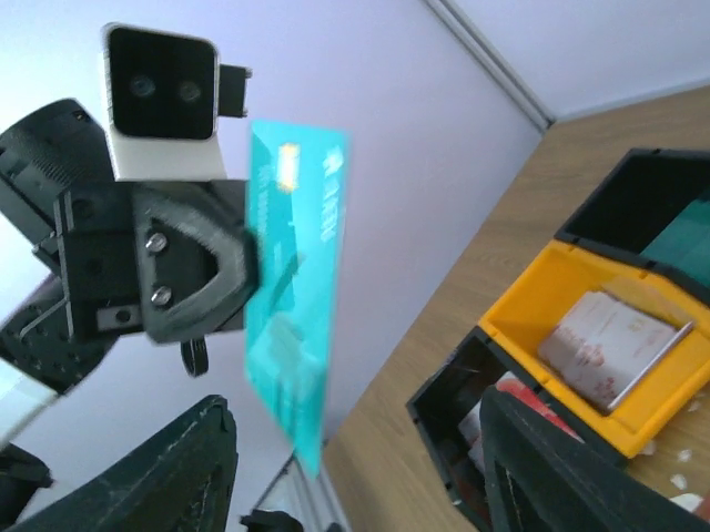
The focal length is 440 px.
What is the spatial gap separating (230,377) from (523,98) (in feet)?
2.33

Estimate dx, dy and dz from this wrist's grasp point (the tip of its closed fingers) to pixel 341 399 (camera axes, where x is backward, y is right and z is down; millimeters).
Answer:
(-674, -28, 201)

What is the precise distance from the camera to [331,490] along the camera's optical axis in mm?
629

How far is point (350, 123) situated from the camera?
711 millimetres

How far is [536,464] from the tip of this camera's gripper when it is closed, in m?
0.04

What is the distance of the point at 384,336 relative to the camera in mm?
777

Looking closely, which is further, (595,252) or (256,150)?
(595,252)

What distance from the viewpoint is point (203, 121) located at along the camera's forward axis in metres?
0.19

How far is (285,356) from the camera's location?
0.12m

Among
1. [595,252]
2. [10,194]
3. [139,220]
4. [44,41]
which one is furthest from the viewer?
[44,41]

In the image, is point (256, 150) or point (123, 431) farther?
point (123, 431)

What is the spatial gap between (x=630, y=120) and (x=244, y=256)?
666 millimetres

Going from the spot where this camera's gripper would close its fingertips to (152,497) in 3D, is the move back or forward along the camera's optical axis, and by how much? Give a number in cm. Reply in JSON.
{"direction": "back", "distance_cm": 3.7}

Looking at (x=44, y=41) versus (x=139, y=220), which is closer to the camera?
(x=139, y=220)

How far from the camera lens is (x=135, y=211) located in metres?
0.17

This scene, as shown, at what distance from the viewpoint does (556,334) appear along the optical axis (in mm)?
455

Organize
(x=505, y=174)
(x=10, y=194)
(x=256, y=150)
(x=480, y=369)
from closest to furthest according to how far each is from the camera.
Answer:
(x=256, y=150)
(x=10, y=194)
(x=480, y=369)
(x=505, y=174)

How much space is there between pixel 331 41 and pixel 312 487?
0.70 metres

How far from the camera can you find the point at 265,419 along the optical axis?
74.5 centimetres

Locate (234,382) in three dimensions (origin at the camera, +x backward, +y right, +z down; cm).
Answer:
(-71.8, -20.3, 19.1)

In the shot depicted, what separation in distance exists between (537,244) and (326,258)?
1.877 feet

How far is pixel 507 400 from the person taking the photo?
3.34 inches

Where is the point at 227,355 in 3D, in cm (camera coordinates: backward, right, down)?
(-70.9, -21.1, 14.3)

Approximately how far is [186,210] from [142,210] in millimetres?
32

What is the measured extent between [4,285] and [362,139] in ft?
1.83

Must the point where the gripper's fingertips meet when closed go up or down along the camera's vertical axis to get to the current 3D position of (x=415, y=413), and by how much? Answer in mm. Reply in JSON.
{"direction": "down", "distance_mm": 124}

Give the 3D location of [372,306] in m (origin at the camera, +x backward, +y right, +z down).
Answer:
(-0.763, 0.027, 0.068)
